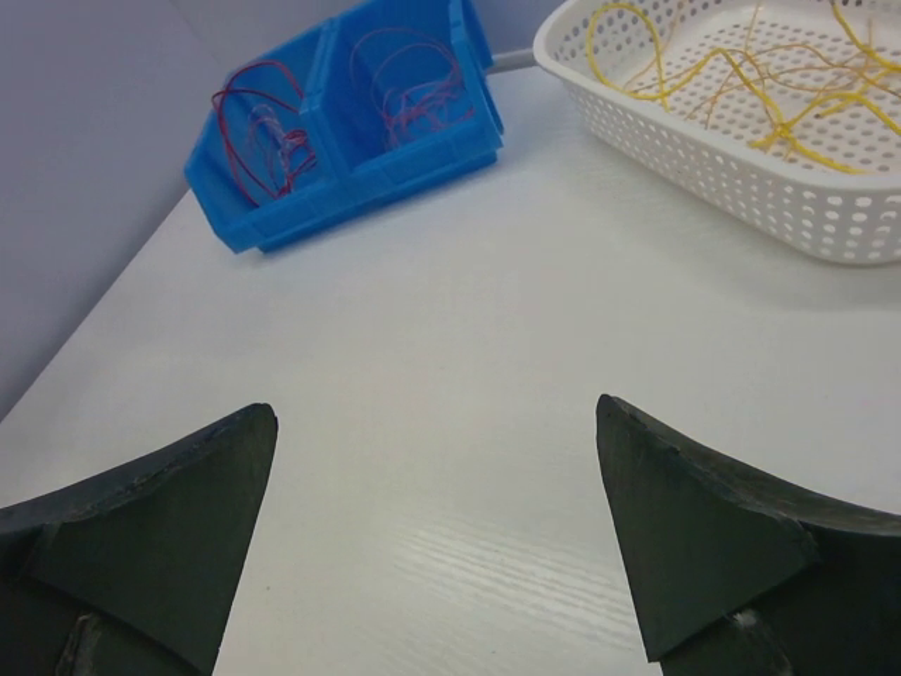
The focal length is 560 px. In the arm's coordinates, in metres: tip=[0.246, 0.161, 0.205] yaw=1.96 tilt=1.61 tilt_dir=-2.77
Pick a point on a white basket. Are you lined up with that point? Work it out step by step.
White basket: at (834, 214)
Where the gripper would land if lowered straight down: (604, 607)
Offset right in the picture ~ 0.164 m
Offset up in the picture ~ 0.152 m
Picture right, in the arm's axes = (cos(yaw), sin(yaw)) = (cos(1.96), sin(1.96)) = (-0.379, 0.925)
Picture up, in the arm's axes = (-sin(yaw), cos(yaw)) = (-0.925, -0.379)
Move = offset right * picture right + offset up * picture up = 0.164 * (-0.379, 0.925) + 0.152 * (-0.925, -0.379) = (-0.203, 0.094) m
Target = tip + move = (0.246, 0.161) + (-0.203, 0.094) = (0.043, 0.255) m
Distance to move = sqrt((-0.203)**2 + 0.094**2) = 0.224 m
Lined up (within 0.02 m)? 0.224 >= 0.02, so no
